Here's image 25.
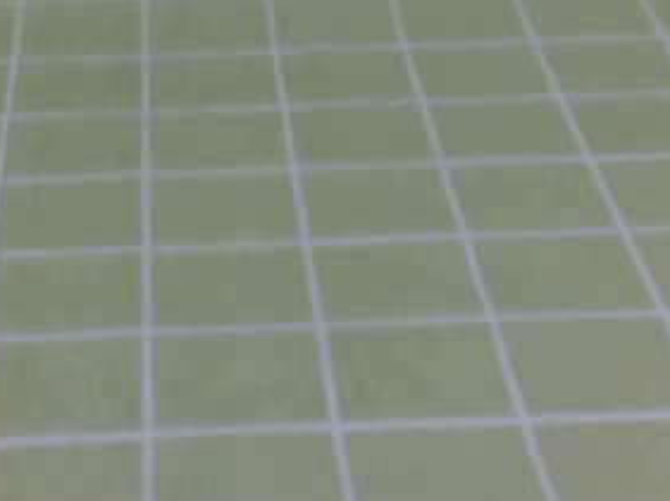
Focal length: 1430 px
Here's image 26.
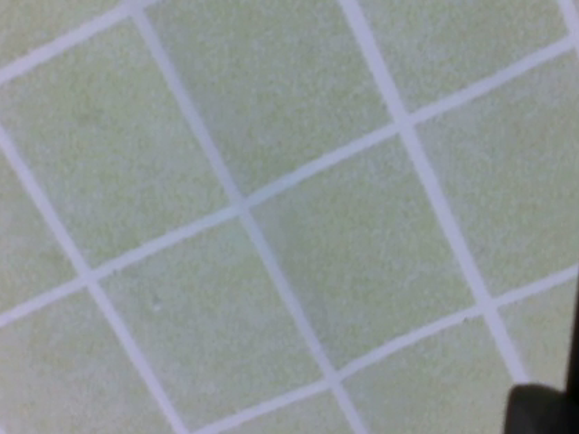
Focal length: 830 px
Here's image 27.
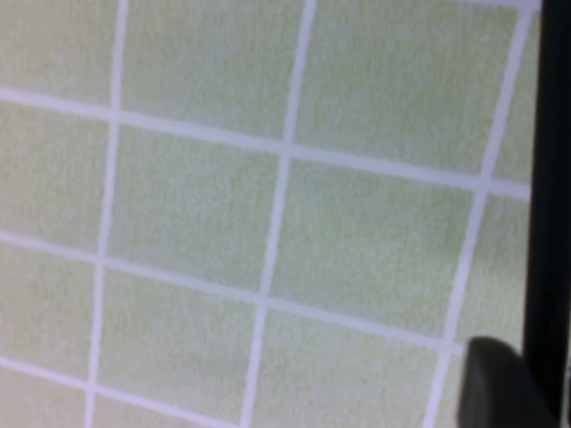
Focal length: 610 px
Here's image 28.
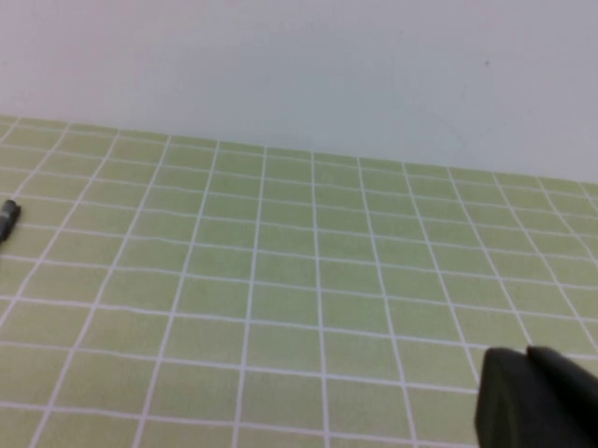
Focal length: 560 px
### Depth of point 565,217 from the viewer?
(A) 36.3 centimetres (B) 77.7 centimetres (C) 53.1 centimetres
(C) 53.1 centimetres

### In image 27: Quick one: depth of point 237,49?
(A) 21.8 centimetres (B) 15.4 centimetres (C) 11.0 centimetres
(B) 15.4 centimetres

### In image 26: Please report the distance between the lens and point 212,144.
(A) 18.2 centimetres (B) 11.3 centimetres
(A) 18.2 centimetres

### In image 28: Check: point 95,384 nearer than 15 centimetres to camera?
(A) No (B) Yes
(A) No

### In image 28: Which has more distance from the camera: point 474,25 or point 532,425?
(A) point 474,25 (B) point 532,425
(A) point 474,25

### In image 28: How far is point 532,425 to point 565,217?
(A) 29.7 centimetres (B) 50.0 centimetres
(B) 50.0 centimetres

